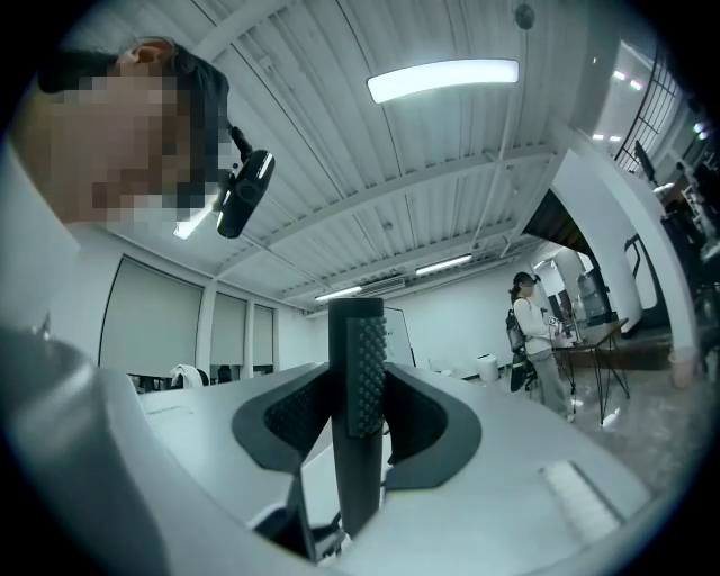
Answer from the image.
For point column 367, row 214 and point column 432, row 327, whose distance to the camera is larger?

point column 432, row 327

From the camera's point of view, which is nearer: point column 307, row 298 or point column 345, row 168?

point column 345, row 168

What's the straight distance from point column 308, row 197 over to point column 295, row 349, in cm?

378 cm

